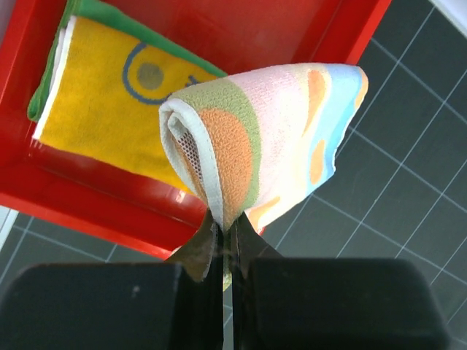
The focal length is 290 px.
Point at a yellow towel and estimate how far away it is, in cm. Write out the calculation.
Location: (112, 80)
Opposite edges: (108, 162), (147, 45)
Apparent span = √((147 - 108)² + (162 - 45)²) = 123 px
True span ≈ 12.7 cm
Distance from the camera = focal length × true span / apparent span = 290 × 12.7 / 123 = 29.9 cm
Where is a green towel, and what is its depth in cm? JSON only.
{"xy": [95, 10], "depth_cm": 27.1}
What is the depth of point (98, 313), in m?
0.031
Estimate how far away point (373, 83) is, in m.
0.390
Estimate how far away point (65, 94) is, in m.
0.273
